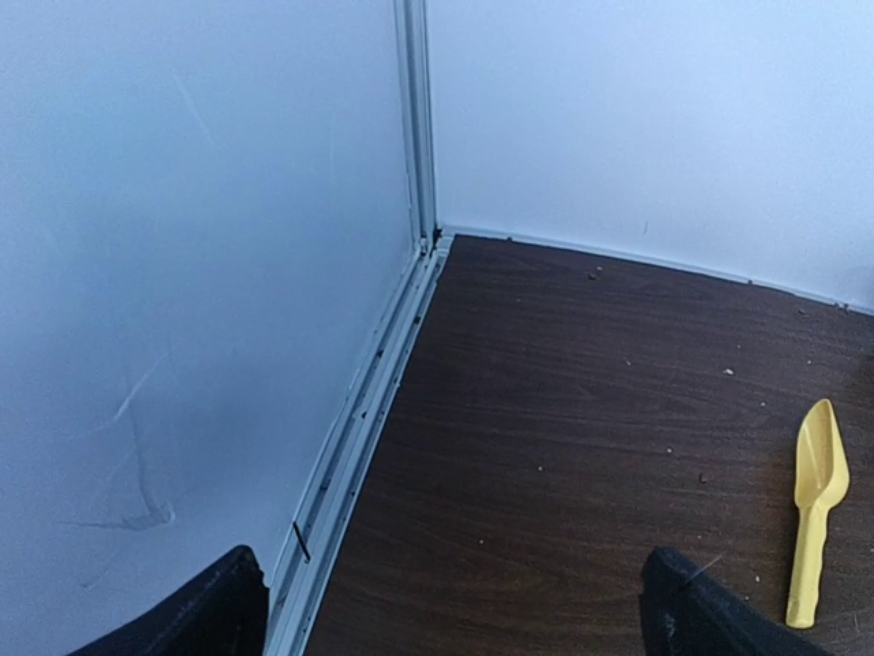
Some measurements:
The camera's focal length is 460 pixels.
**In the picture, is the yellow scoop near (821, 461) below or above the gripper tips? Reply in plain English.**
The yellow scoop near (821, 461) appears above the gripper tips in the picture.

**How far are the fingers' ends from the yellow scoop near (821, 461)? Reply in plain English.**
From the end effector fingertips to the yellow scoop near (821, 461) it is 429mm.

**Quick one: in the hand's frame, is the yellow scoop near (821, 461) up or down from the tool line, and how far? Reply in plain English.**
The up/down offset of the yellow scoop near (821, 461) from the tool axis, in the end effector's frame, is 152mm down.

